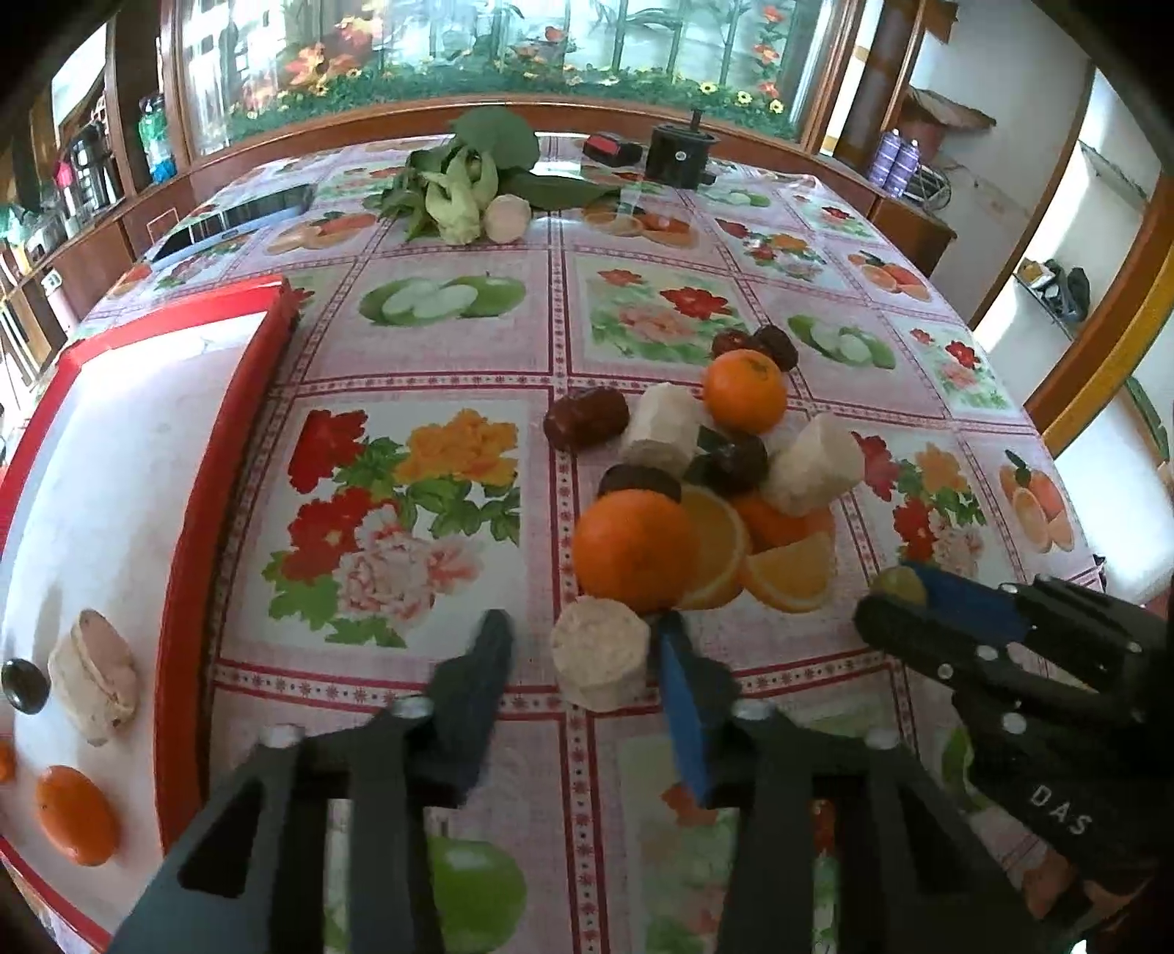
**Question:** True or false: from the camera, it is false that the pale peeled chunk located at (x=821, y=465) is left of the whole orange located at (x=633, y=548)?
**Answer:** true

**Question:** Suppose someone exchanges the positions of the whole orange located at (x=633, y=548) and the pale peeled chunk; where would the whole orange located at (x=633, y=548) sit relative to the pale peeled chunk in the photo, left or right?
**Answer:** right

